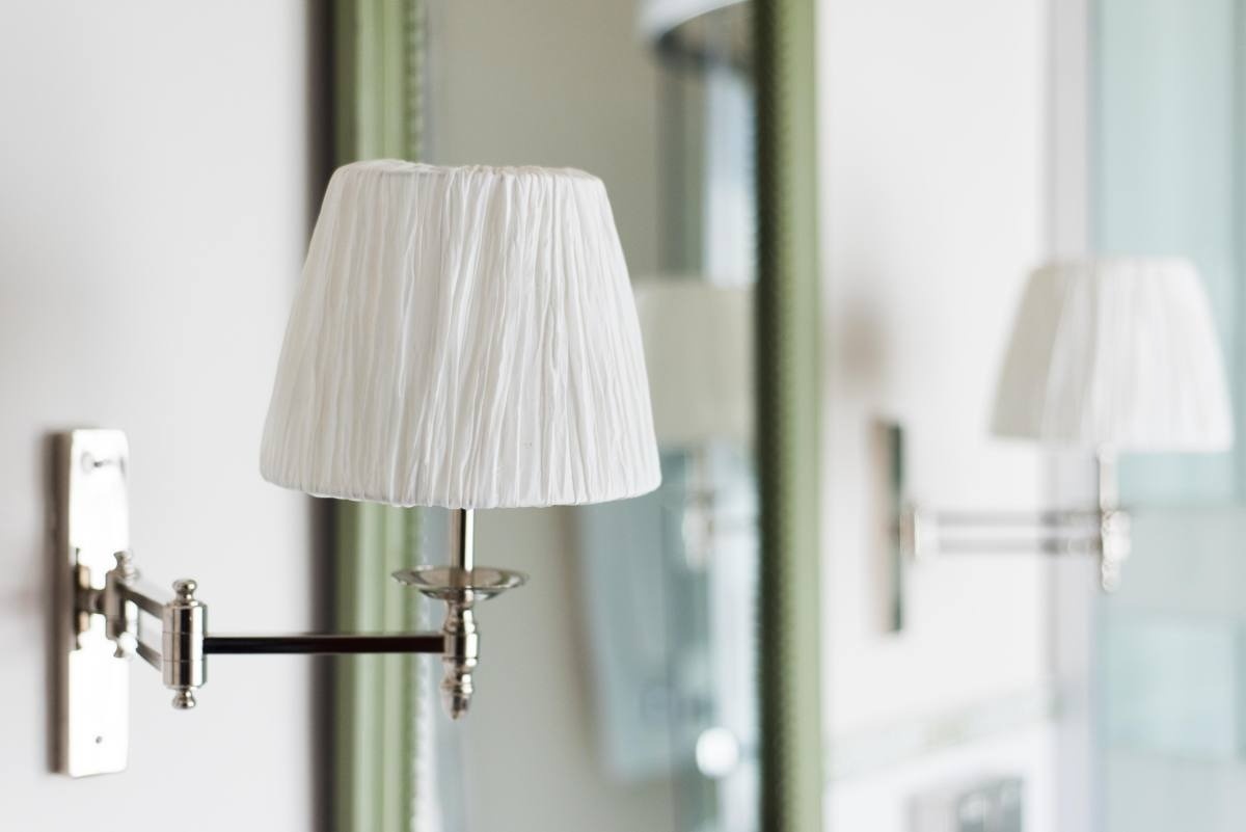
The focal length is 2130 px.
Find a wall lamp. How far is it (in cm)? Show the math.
Pixel: (388, 414)
Endpoints: (60, 699), (613, 231)
Span in pixels = √((613 - 60)² + (699 - 231)²) = 724 px
Physical span ≈ 33.6 cm
Distance from the camera = focal length · physical span / span in pixels = 2130 · 33.6 / 724 = 98.9 cm
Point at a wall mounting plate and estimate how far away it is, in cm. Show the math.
Pixel: (73, 587)
Endpoints: (89, 430), (89, 774)
Span in pixels = 774 - 430 = 344 px
Physical span ≈ 18.3 cm
Distance from the camera = focal length · physical span / span in pixels = 2130 · 18.3 / 344 = 113.3 cm
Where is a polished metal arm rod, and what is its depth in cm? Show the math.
Pixel: (323, 643)
Endpoints: (204, 645), (442, 640)
Span in pixels = √((442 - 204)² + (645 - 640)²) = 238 px
Physical span ≈ 12.3 cm
Distance from the camera = focal length · physical span / span in pixels = 2130 · 12.3 / 238 = 110.1 cm
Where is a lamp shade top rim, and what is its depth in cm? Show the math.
Pixel: (467, 169)
Endpoints: (341, 167), (599, 180)
Span in pixels = √((599 - 341)² + (180 - 167)²) = 258 px
Physical span ≈ 12.2 cm
Distance from the camera = focal length · physical span / span in pixels = 2130 · 12.2 / 258 = 100.7 cm
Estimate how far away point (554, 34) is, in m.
1.332
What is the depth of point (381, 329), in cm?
98.0
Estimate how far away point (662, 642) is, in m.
1.407
